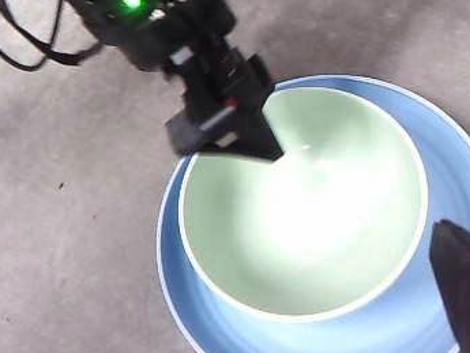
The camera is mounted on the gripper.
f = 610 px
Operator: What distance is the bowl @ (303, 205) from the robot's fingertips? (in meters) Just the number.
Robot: 0.273
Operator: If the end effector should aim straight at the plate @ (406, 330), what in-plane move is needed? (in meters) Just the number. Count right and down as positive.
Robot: (0.107, 0.165)
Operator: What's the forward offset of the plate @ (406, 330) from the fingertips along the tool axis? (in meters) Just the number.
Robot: 0.157
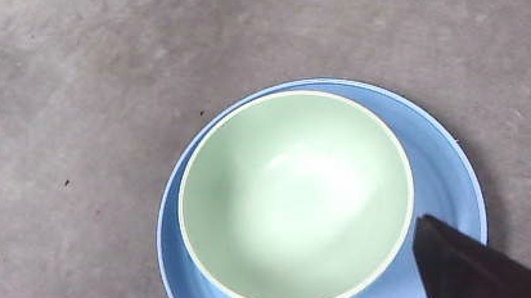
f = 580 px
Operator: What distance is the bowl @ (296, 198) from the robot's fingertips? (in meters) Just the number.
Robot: 0.276
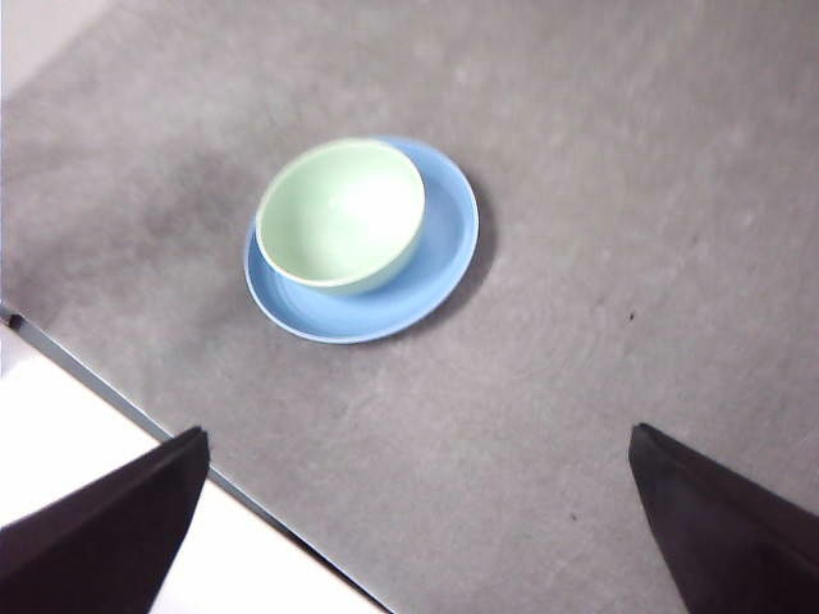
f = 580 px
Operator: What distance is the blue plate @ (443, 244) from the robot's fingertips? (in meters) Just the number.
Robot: 0.354
